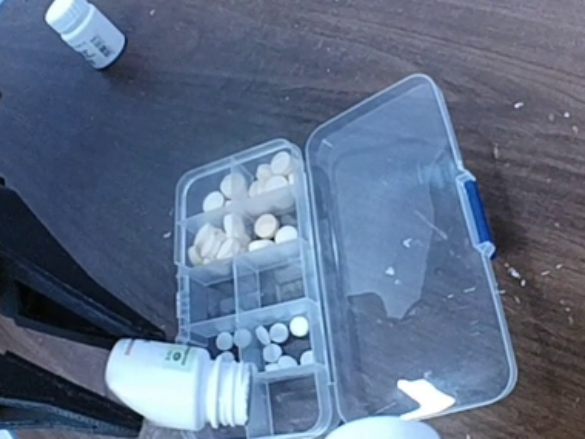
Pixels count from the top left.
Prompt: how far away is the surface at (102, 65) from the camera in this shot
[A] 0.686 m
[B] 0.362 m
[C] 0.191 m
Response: [B] 0.362 m

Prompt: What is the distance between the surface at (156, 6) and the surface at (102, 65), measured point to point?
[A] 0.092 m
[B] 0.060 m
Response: [B] 0.060 m

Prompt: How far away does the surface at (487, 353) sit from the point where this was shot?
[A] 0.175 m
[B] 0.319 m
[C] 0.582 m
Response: [A] 0.175 m

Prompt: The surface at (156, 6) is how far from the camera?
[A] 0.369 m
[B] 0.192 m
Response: [A] 0.369 m

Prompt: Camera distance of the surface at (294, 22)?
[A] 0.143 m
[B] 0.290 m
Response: [B] 0.290 m

